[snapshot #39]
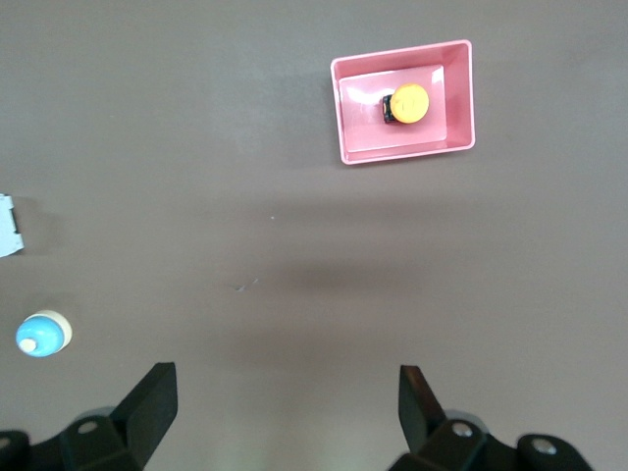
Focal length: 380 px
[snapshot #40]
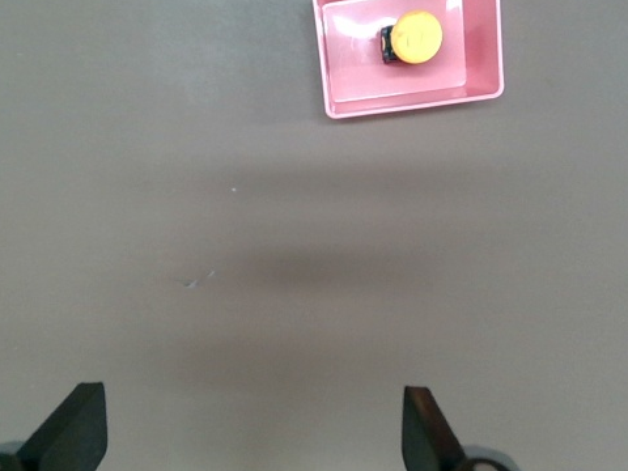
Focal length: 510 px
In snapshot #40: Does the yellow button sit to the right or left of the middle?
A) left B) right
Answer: B)
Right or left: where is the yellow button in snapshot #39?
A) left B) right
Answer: B)
